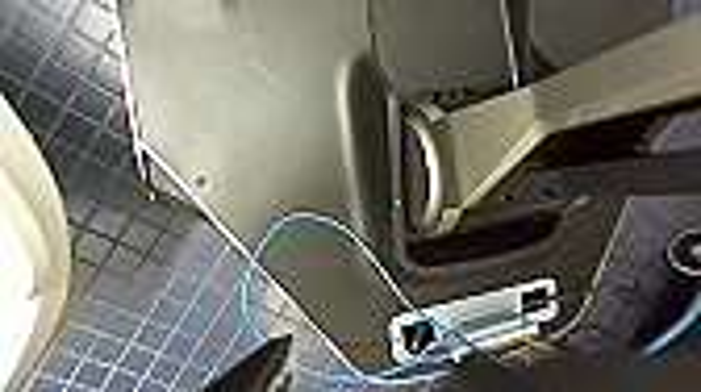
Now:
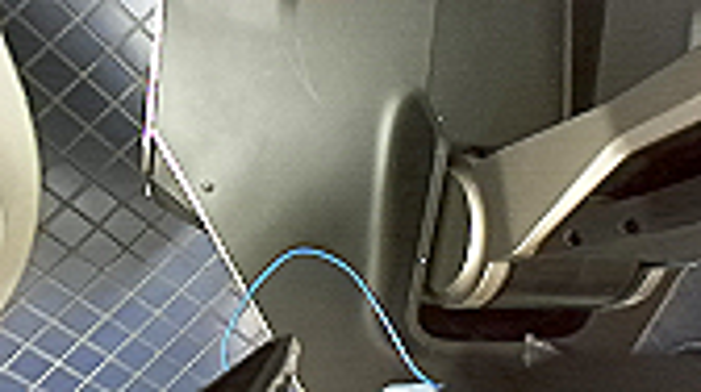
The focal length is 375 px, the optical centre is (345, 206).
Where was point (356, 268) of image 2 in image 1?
[344, 221]
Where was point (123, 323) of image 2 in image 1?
[161, 322]
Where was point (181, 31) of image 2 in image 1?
[143, 50]
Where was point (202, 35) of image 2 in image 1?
[161, 50]
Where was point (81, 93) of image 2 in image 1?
[69, 125]
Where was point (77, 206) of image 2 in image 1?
[93, 228]
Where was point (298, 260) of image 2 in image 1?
[290, 226]
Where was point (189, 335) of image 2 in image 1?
[223, 320]
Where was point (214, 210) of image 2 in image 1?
[212, 199]
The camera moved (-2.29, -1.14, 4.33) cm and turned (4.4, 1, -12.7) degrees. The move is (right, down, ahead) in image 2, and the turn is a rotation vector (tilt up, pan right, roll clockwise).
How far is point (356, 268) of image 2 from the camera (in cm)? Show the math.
In image 1: (344, 221)
Lens distortion: small
Corrected for the turn = (344, 221) rotated by (-4.4, -1, 12.7) degrees = (331, 248)
Parallax in x = 331 - 356 = -25 px
Pixels from centre = 331 - 345 = -14 px
Depth = (focal length * move right - pixels from centre * move ahead) / parallax = (375 * (-2.29) - (-14) * 4.33) / (-25) = (-858.75 - (-60.62)) / (-25) = -798.13 / (-25) = 31.9 cm
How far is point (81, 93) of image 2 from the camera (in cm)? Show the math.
In image 1: (69, 125)
Lens distortion: small
Corrected for the turn = (69, 125) rotated by (-4.4, -1, 12.7) degrees = (86, 95)
Parallax in x = 86 - 81 = 5 px, too small to triangulate
Depth by eye ~ 51.4 cm
